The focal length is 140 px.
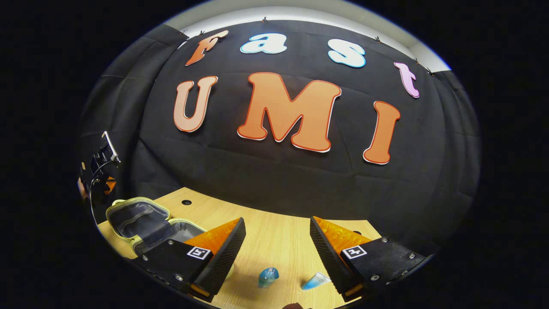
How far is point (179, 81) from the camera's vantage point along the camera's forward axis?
47.7 cm

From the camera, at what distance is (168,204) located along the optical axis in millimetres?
458

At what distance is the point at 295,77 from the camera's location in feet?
1.392

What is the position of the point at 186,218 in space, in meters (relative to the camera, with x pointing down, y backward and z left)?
(0.275, -0.424, 0.367)

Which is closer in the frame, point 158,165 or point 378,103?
point 378,103

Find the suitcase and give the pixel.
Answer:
[142,223]

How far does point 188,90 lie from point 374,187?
3.299 ft

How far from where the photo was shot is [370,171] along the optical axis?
471 millimetres

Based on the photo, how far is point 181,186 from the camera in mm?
639

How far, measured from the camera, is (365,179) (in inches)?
19.07

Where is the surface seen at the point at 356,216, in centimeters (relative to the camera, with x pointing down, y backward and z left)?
(32.6, -54.6, -39.9)

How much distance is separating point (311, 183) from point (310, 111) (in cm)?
30.8

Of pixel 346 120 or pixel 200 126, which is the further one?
pixel 200 126

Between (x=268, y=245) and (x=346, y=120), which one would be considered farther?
(x=346, y=120)

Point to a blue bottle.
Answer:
[268, 277]

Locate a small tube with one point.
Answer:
[316, 281]

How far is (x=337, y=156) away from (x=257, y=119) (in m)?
0.329

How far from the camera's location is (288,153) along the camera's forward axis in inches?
19.60

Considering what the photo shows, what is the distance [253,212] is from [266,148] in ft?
1.111

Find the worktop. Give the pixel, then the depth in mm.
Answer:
(274, 240), 419 mm

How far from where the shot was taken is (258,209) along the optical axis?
0.601 m
